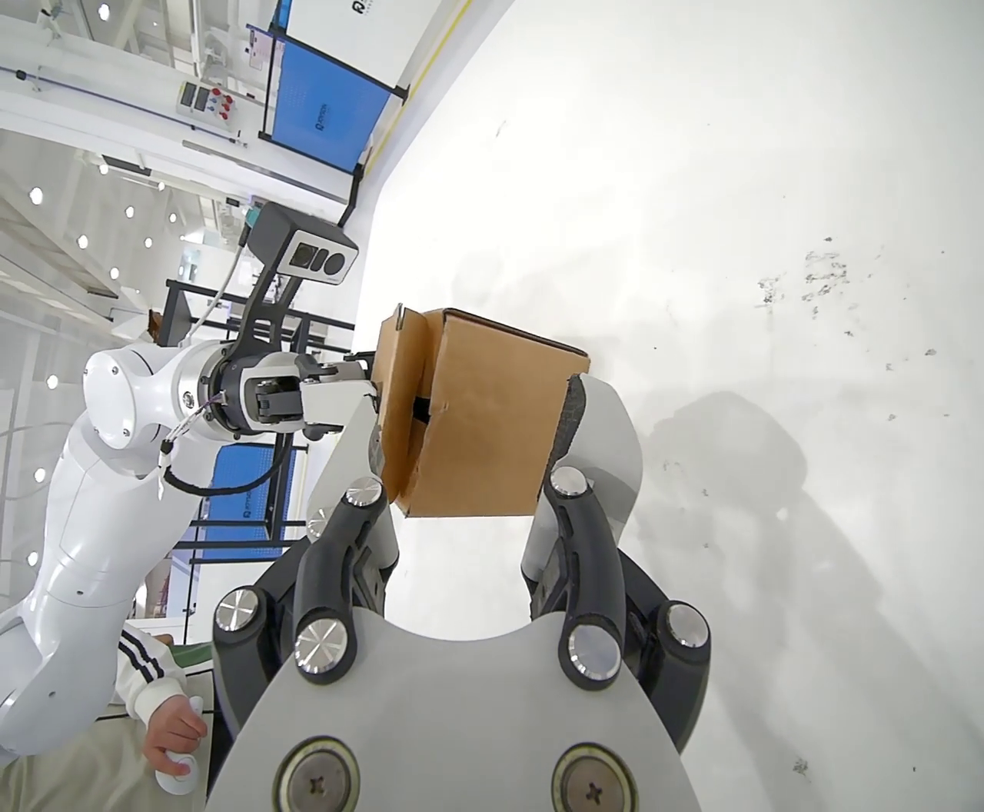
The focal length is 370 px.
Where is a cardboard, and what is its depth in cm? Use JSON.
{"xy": [487, 387], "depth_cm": 14.4}
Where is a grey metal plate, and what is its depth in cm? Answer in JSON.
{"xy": [473, 726], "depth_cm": 5.1}
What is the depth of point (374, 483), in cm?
9.2
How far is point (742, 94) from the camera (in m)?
0.125
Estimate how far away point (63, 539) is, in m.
0.272
